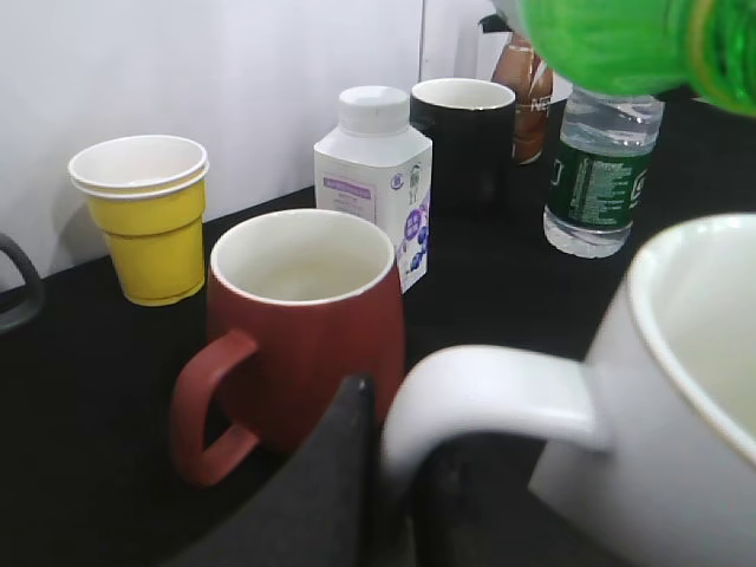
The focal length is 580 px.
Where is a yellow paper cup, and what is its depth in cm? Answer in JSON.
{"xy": [148, 217], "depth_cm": 30.6}
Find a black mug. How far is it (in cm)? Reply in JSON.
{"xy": [463, 135], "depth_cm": 41.8}
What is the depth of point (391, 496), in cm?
8.4
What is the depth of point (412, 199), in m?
0.326
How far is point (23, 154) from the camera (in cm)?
33.5
